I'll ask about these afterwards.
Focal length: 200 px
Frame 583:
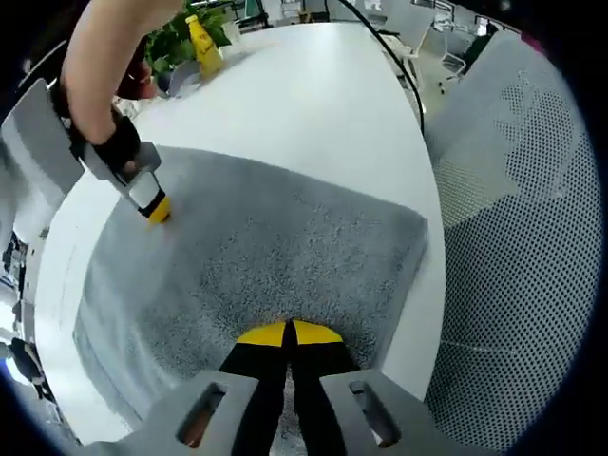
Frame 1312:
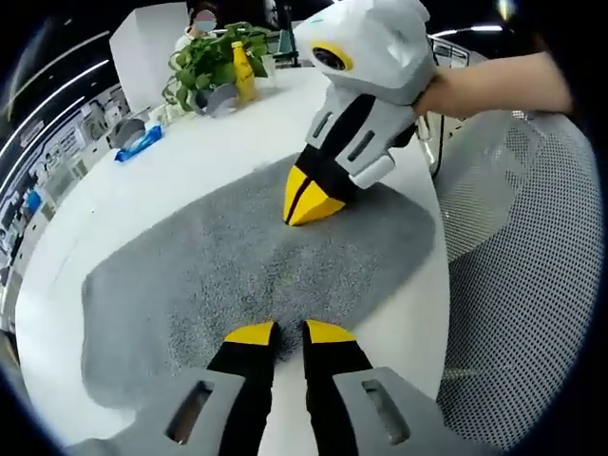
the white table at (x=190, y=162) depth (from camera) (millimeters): 295
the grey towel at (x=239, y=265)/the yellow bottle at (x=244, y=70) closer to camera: grey towel
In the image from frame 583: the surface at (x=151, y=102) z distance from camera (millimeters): 422
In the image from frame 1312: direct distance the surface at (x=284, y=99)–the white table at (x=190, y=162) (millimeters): 353
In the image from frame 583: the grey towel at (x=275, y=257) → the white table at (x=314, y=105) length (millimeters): 210
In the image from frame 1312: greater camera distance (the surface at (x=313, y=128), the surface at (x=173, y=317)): surface at (x=313, y=128)
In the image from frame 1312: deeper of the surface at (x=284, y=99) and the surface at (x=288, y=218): surface at (x=284, y=99)
